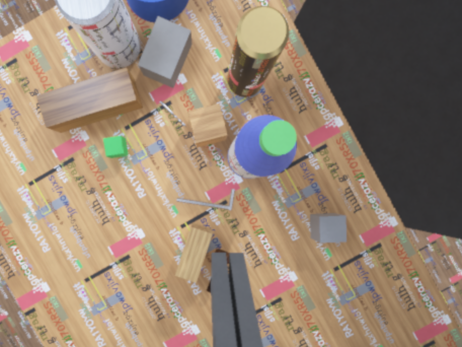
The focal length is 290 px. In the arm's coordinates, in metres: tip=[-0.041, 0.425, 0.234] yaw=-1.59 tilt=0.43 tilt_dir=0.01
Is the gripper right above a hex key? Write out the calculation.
Hex key: pixel (210, 204)
Spot straight below the gripper: (211, 208)
Gap right in the image ~ -0.002 m
Gap up in the image ~ 0.007 m
Image right, in the arm's axes = (cos(yaw), sin(yaw)) = (cos(-1.59), sin(-1.59)) = (-0.019, -1.000)
Image up, in the arm's axes = (-sin(yaw), cos(yaw)) = (1.000, -0.019)
Move = gap right * image right + gap up * image up = -0.002 * (-0.019, -1.000) + 0.007 * (1.000, -0.019) = (0.007, 0.002) m
Goal = tip + move = (-0.041, 0.425) + (0.007, 0.002) = (-0.034, 0.427) m
Distance to move = sqrt(0.007**2 + 0.002**2) = 0.007 m
Lined up (within 0.02 m)? 0.007 < 0.02, so yes
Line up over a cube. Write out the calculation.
Cube: pixel (116, 146)
Spot straight below the gripper: (211, 208)
Gap right in the image ~ -0.134 m
Gap up in the image ~ 0.089 m
Image right, in the arm's axes = (cos(yaw), sin(yaw)) = (cos(-1.59), sin(-1.59)) = (-0.019, -1.000)
Image up, in the arm's axes = (-sin(yaw), cos(yaw)) = (1.000, -0.019)
Move = gap right * image right + gap up * image up = -0.134 * (-0.019, -1.000) + 0.089 * (1.000, -0.019) = (0.092, 0.132) m
Goal = tip + move = (-0.041, 0.425) + (0.092, 0.132) = (0.051, 0.557) m
Distance to move = sqrt(0.092**2 + 0.132**2) = 0.161 m
Lined up already (within 0.02 m)? 0.161 >= 0.02, so no
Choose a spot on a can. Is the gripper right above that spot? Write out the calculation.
Can: pixel (256, 49)
Spot straight below the gripper: (211, 208)
Gap right in the image ~ 0.043 m
Gap up in the image ~ 0.171 m
Image right, in the arm's axes = (cos(yaw), sin(yaw)) = (cos(-1.59), sin(-1.59)) = (-0.019, -1.000)
Image up, in the arm's axes = (-sin(yaw), cos(yaw)) = (1.000, -0.019)
Move = gap right * image right + gap up * image up = 0.043 * (-0.019, -1.000) + 0.171 * (1.000, -0.019) = (0.170, -0.046) m
Goal = tip + move = (-0.041, 0.425) + (0.170, -0.046) = (0.129, 0.379) m
Distance to move = sqrt(0.170**2 + (-0.046)**2) = 0.176 m
Lined up (within 0.02 m)? 0.176 >= 0.02, so no
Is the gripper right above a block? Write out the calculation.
Block: pixel (194, 253)
Spot straight below the gripper: (211, 208)
Gap right in the image ~ -0.024 m
Gap up in the image ~ -0.055 m
Image right, in the arm's axes = (cos(yaw), sin(yaw)) = (cos(-1.59), sin(-1.59)) = (-0.019, -1.000)
Image up, in the arm's axes = (-sin(yaw), cos(yaw)) = (1.000, -0.019)
Move = gap right * image right + gap up * image up = -0.024 * (-0.019, -1.000) + (-0.055) * (1.000, -0.019) = (-0.055, 0.025) m
Goal = tip + move = (-0.041, 0.425) + (-0.055, 0.025) = (-0.096, 0.450) m
Distance to move = sqrt((-0.055)**2 + 0.025**2) = 0.060 m
Lined up (within 0.02 m)? 0.060 >= 0.02, so no
